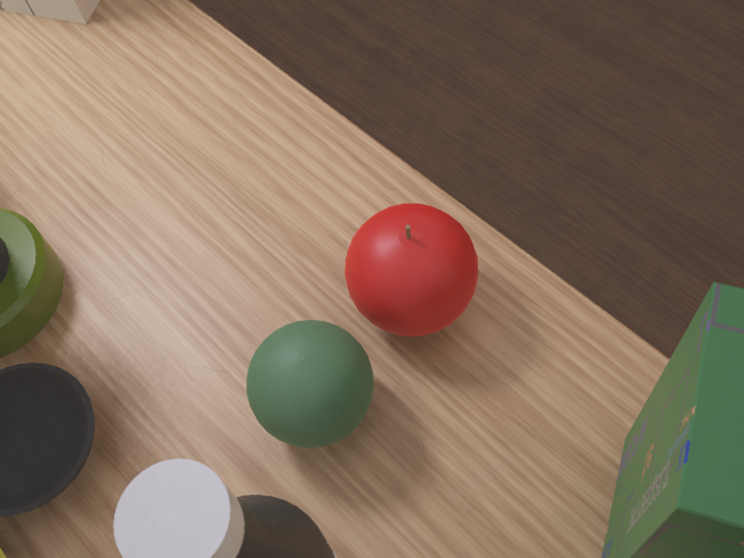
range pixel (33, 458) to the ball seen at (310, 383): 6.9 inches.
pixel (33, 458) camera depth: 18.3 inches.
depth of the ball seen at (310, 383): 16.1 inches.
